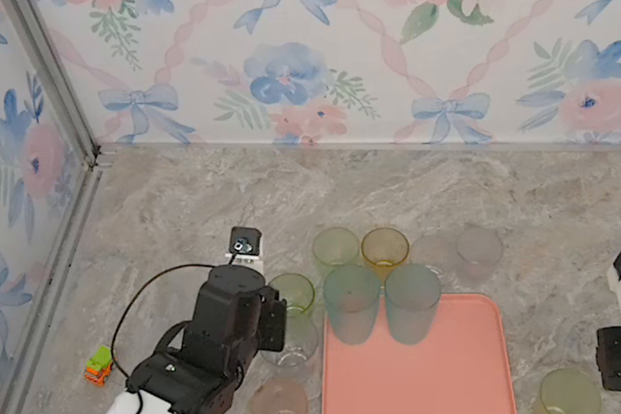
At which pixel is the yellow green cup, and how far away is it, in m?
(558, 405), 0.911 m
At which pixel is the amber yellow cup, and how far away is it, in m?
(387, 241), 1.027 m
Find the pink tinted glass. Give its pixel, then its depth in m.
(280, 410), 0.907 m
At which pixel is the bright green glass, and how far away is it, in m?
(298, 288), 0.965 m
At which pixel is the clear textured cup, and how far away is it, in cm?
(482, 246), 100.9 cm
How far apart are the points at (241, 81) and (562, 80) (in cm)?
58.1
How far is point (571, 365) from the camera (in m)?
0.97
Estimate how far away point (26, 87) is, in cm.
108.2
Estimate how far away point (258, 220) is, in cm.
113.9
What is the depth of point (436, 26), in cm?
108.8
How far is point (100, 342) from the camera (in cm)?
98.2
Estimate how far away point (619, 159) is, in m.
1.25
